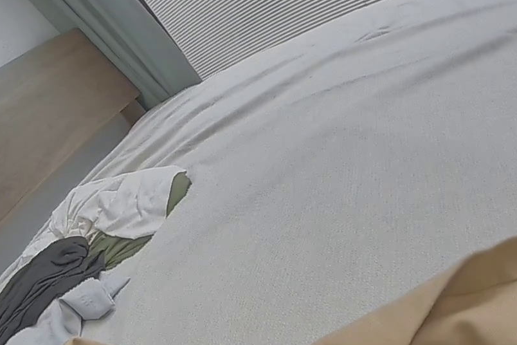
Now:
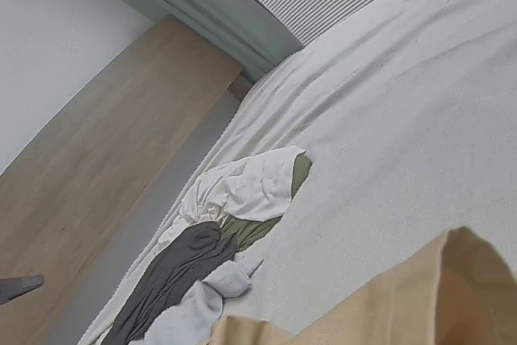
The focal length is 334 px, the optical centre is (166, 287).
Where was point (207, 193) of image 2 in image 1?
[79, 207]
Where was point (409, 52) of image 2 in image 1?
[303, 86]
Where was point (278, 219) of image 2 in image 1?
[149, 237]
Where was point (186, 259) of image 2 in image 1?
[47, 275]
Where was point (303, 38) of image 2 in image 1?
[204, 74]
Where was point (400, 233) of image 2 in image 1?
[279, 252]
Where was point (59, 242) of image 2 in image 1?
out of view
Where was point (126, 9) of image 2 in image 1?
[35, 14]
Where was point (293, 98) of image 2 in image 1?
[182, 124]
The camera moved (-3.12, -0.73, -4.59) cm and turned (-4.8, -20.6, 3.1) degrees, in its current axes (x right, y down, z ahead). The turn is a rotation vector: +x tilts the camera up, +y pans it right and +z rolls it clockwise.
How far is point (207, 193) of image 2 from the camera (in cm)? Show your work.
Same point in image 1: (79, 207)
Lens distortion: small
Without the rotation = (79, 207) rotated by (4.8, 20.6, -3.1) degrees = (196, 181)
Shift in y = 181 − 193 = -12 px
Pixels from centre = 181 − 287 = -106 px
Depth = (focal length × move down − pixels from centre × move ahead) / shift = (334 × (-0.73) − (-106) × (-4.59)) / (-12) = (-243.82 − 486.54) / (-12) = -730.36 / (-12) = 60.9 cm
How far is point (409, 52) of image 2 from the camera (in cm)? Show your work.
Same point in image 1: (303, 86)
Lens distortion: too large to triangulate
Depth by eye ≈ 36.6 cm
